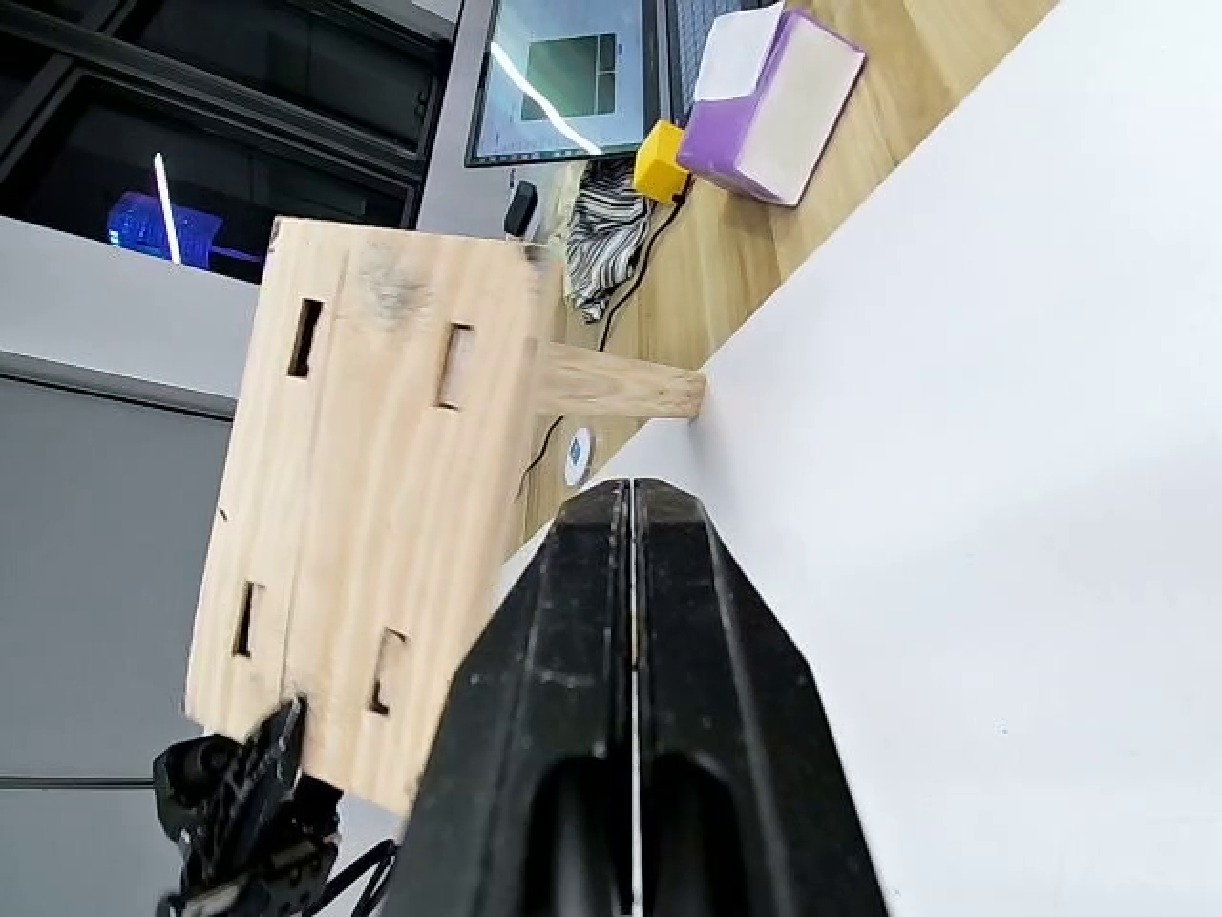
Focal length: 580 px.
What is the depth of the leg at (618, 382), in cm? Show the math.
Actual size: about 3.9 cm
Opposite edges: (615, 416), (622, 357)
Size in the image = sqrt((622 - 615)^2 + (416 - 357)^2) = 59 px
Distance = focal length * actual size / size in the image = 580 * 3.9 / 59 = 38.3 cm
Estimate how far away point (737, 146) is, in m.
0.371
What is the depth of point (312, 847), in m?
0.281
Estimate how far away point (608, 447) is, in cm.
57.7
